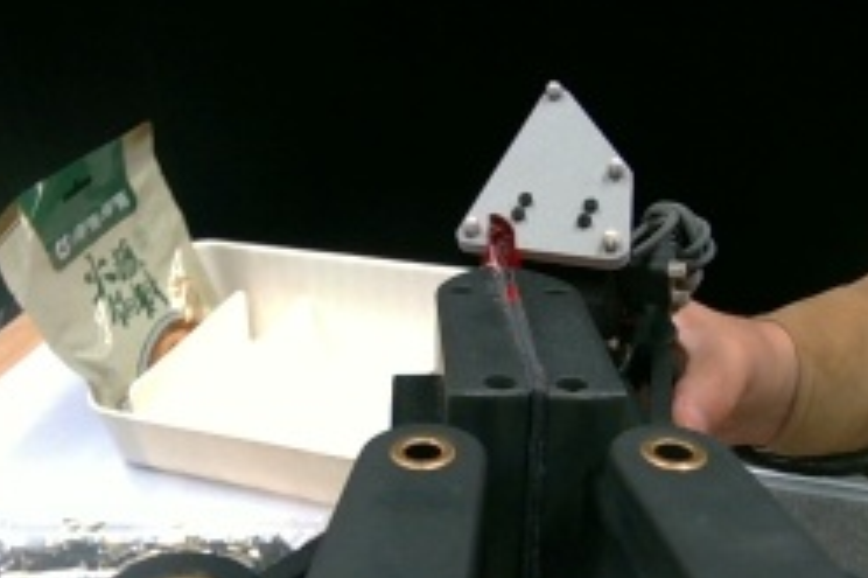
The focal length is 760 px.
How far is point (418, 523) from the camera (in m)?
0.067
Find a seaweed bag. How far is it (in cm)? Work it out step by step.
Pixel: (89, 239)
Endpoints: (59, 174), (165, 351)
Size in the image = √((165 - 59)² + (351 - 174)²) = 206 px
Physical size ≈ 11.9 cm
Depth = focal length · physical size / size in the image = 760 · 11.9 / 206 = 43.9 cm
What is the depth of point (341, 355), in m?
0.532
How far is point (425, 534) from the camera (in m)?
0.066
